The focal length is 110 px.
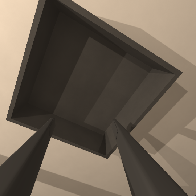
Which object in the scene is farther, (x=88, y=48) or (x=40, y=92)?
(x=40, y=92)

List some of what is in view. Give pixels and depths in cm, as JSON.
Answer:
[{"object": "bin", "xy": [84, 78], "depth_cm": 23.0}]

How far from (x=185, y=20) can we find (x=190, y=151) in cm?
34.7

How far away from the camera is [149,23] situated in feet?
0.677

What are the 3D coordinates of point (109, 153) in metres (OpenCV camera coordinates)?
(0.023, 0.118, 0.236)

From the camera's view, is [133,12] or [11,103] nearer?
[11,103]

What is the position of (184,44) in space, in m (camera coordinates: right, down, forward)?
(0.163, -0.102, 0.228)

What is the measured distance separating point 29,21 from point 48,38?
0.045 m

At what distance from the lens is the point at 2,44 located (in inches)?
7.47

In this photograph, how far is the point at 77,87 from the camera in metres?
0.237

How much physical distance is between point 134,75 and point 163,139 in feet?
0.691

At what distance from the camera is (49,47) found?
0.653 feet

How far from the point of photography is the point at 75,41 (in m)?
0.201

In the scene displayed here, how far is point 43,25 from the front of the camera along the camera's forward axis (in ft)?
0.485

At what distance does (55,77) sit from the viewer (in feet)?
0.731

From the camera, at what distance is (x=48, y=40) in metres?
0.192

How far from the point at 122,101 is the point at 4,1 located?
0.289 m

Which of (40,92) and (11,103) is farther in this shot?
(40,92)
